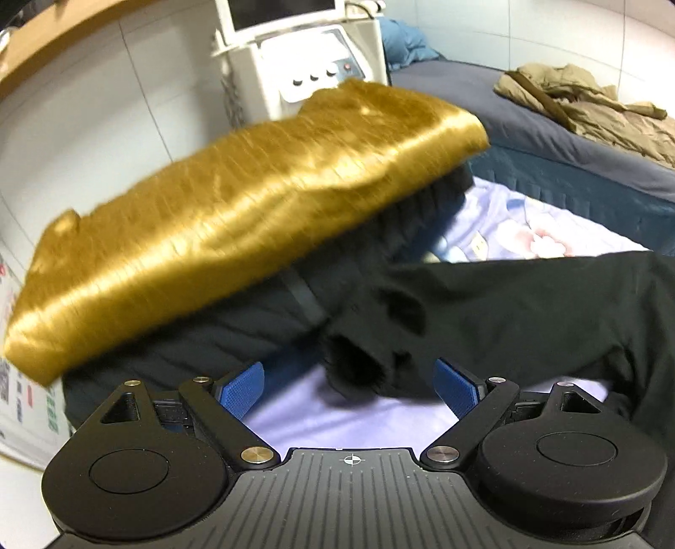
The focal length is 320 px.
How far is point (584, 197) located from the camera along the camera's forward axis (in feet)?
2.453

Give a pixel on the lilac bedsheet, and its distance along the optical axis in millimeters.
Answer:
[359,418], 294 millimeters

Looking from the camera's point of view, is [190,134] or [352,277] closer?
[352,277]

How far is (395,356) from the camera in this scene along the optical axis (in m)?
0.299

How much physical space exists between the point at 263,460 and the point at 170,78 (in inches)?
50.39

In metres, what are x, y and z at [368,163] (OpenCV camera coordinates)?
(0.025, -0.094, 0.256)

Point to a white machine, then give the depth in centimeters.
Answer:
(312, 55), 70.7 centimeters

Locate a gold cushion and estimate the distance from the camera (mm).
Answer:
(236, 237), 228 mm

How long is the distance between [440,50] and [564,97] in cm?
96.9

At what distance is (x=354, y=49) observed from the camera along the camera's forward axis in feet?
2.410

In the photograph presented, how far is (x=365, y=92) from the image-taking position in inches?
14.80

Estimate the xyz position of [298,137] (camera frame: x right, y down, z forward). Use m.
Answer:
(-0.038, -0.131, 0.282)

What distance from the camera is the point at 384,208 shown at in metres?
0.299

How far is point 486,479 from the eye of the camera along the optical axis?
0.049m

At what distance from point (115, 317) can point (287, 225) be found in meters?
0.158

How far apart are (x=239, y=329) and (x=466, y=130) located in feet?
0.967

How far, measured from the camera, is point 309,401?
313mm

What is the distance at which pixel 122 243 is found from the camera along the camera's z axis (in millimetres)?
217

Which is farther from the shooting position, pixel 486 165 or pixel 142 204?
pixel 486 165

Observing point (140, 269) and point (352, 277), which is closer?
point (140, 269)
